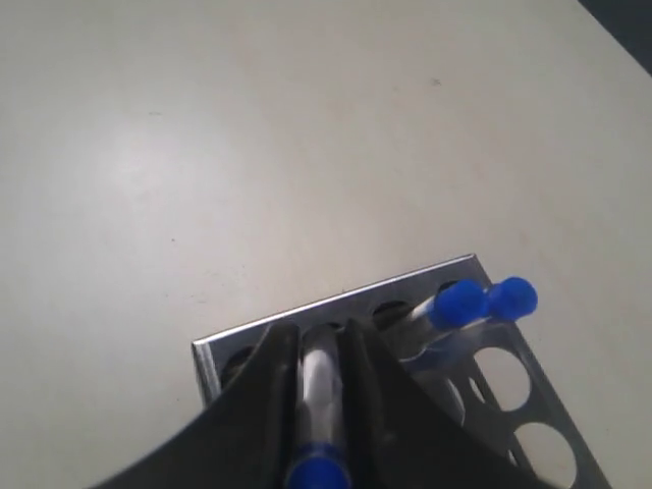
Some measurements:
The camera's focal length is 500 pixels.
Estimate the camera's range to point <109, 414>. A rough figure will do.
about 23 cm
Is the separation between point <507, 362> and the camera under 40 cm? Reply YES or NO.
YES
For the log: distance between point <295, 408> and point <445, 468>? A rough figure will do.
about 4 cm
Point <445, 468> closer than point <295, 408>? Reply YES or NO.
YES
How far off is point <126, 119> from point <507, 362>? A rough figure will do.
about 27 cm
